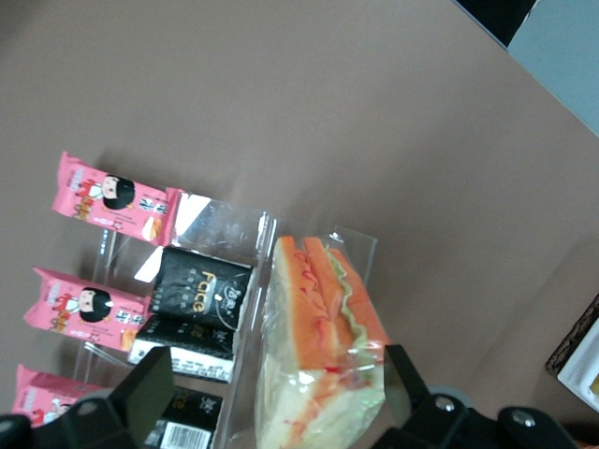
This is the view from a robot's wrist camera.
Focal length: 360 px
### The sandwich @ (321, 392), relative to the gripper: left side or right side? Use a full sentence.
Aligning the TCP with the sandwich @ (321, 392) requires a shift to the right.

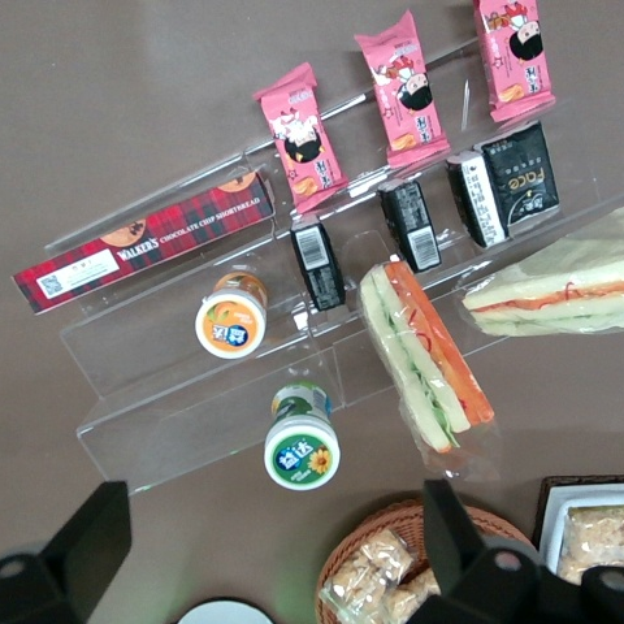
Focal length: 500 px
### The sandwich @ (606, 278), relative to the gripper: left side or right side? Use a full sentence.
Aligning the TCP with the sandwich @ (606, 278) requires a shift to the right.

